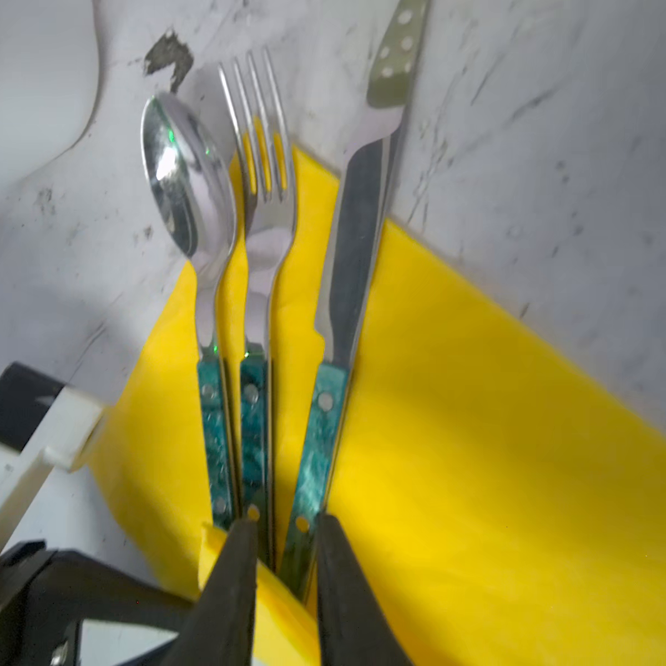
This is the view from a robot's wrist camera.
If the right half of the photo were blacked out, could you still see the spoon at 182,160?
yes
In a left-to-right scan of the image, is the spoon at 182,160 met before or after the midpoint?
before
